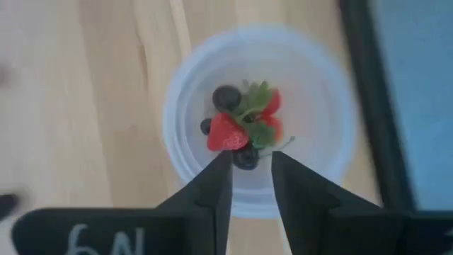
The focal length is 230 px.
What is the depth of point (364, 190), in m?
0.21
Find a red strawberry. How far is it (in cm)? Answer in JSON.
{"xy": [228, 137], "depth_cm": 16.4}
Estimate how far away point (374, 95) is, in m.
0.21
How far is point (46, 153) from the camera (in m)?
0.20
